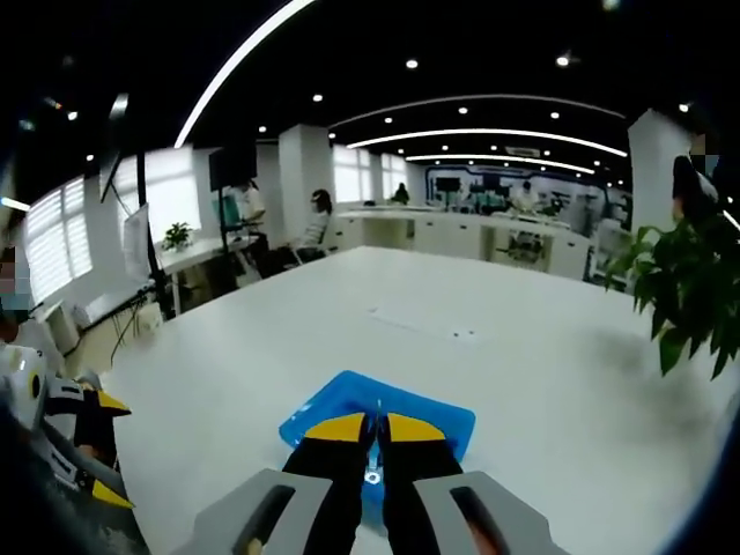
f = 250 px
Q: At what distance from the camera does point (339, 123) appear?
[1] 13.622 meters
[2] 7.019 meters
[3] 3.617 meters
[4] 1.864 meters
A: [3] 3.617 meters
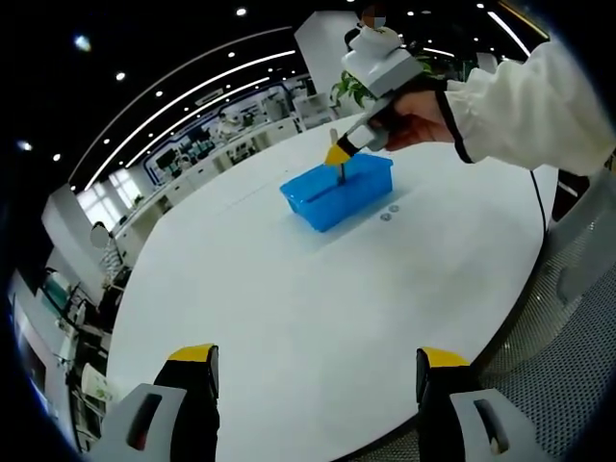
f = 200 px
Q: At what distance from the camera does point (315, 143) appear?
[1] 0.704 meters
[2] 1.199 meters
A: [1] 0.704 meters
